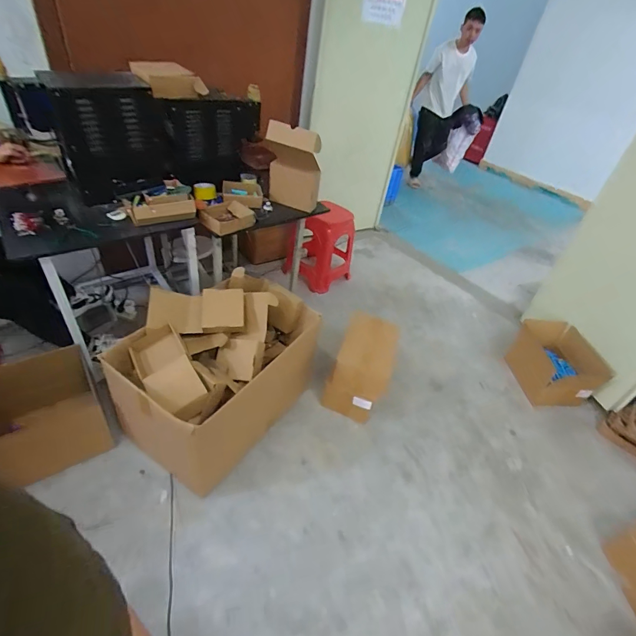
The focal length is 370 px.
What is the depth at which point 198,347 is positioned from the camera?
1322mm

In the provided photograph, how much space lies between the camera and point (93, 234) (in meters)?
1.157

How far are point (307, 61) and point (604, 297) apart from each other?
7.456ft

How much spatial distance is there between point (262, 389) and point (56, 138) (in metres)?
1.088

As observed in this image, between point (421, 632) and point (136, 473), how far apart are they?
106.8 centimetres

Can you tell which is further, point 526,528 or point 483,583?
point 526,528

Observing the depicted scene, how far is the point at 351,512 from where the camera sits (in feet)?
4.467

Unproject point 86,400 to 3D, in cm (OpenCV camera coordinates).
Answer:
(-88.5, 31.4, 141.2)

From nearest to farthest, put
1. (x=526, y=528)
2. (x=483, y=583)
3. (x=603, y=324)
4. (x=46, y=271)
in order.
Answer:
1. (x=46, y=271)
2. (x=483, y=583)
3. (x=526, y=528)
4. (x=603, y=324)

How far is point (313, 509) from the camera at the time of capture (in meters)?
1.350

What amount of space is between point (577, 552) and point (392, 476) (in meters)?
0.708

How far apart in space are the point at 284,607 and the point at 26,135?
164.7 cm

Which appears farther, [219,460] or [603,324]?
[603,324]

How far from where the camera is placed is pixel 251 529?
4.136 feet

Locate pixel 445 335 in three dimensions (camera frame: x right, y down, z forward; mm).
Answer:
(786, 107, 2280)

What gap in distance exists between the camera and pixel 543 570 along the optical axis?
1.325 m

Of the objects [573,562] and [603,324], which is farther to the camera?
[603,324]

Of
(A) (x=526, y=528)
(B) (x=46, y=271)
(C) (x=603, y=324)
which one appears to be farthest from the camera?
(C) (x=603, y=324)

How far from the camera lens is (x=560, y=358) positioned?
1.950m

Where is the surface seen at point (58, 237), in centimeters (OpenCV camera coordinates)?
(-79.6, -24.8, 113.4)

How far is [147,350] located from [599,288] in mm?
2247

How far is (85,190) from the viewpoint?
1.258 meters

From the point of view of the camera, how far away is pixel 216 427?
4.854 ft
